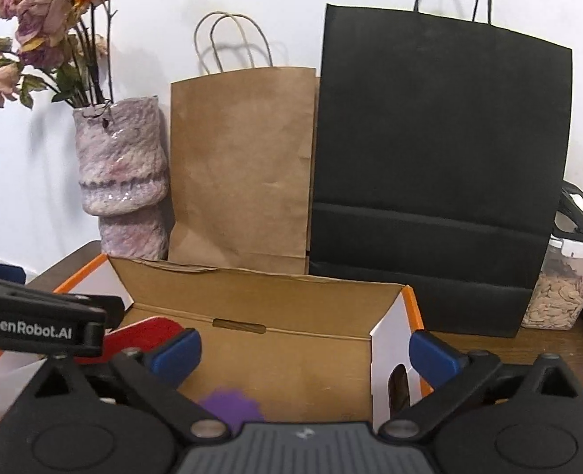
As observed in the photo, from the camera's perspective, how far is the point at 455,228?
291 millimetres

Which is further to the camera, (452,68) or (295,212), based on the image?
(295,212)

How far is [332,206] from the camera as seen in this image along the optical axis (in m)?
0.32

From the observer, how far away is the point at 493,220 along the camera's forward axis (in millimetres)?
276

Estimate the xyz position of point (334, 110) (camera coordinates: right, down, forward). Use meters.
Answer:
(0.038, -0.117, 0.287)

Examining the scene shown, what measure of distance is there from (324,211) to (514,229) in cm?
19.4

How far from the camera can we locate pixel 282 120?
13.58 inches

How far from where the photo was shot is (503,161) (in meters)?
0.26

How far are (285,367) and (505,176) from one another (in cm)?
27.3

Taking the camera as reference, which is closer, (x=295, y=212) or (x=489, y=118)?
(x=489, y=118)

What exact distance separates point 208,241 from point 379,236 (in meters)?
0.22

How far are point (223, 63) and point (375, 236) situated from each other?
303mm

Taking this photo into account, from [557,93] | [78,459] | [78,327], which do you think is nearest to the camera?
[78,459]

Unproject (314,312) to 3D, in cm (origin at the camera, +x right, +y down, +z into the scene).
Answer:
(2.2, 7.4, 31.5)

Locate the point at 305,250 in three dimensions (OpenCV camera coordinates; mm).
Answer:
(16, 16, 379)

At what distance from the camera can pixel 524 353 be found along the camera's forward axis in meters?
0.28

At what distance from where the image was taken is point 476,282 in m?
0.30

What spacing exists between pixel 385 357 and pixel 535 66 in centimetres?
30.6

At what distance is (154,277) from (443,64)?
0.36m

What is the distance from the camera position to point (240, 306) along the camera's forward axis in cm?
32.8

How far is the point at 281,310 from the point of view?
32.1 centimetres

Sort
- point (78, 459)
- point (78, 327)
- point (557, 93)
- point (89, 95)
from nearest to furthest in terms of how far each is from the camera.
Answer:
point (78, 459)
point (78, 327)
point (557, 93)
point (89, 95)

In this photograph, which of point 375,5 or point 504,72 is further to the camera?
point 375,5
